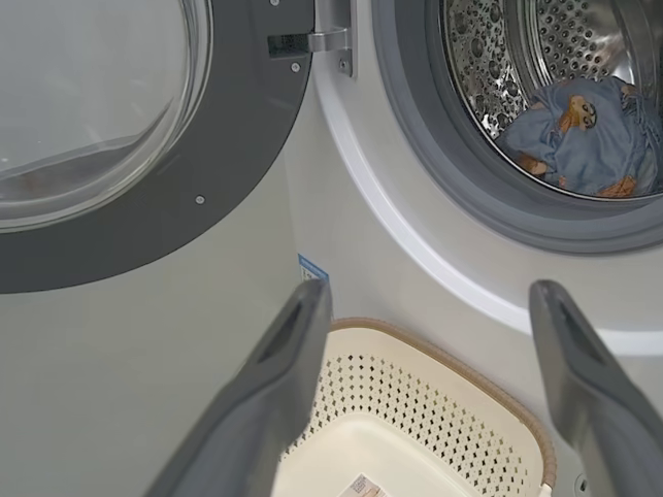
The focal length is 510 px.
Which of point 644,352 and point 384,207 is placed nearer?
point 644,352

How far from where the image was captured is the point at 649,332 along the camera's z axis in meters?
0.341

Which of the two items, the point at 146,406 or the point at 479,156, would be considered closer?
the point at 479,156

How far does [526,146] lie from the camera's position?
51.0 centimetres

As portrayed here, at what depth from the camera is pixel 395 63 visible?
0.444 metres

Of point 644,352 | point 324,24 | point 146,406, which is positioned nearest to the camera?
point 644,352

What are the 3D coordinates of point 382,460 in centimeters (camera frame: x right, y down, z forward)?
(5.7, 24.6, 56.3)

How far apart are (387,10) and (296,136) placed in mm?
180

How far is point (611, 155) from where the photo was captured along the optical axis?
45.7 centimetres

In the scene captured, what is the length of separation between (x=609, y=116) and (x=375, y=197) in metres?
0.249

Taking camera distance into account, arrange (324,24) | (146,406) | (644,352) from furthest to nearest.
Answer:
(146,406) → (324,24) → (644,352)

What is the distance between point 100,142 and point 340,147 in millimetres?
211

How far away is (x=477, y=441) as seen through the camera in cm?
49.1

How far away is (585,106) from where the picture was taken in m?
0.488

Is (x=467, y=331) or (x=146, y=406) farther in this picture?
(x=146, y=406)

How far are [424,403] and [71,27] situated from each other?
0.456m

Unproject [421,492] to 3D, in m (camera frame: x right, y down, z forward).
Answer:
(0.097, 0.269, 0.524)

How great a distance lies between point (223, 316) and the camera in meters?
0.743

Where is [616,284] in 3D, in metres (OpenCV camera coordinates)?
(0.216, 0.026, 0.353)

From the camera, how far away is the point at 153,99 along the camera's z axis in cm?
42.2

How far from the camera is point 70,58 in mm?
395

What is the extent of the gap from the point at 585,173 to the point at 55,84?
449mm

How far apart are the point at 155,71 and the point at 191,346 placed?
435 millimetres
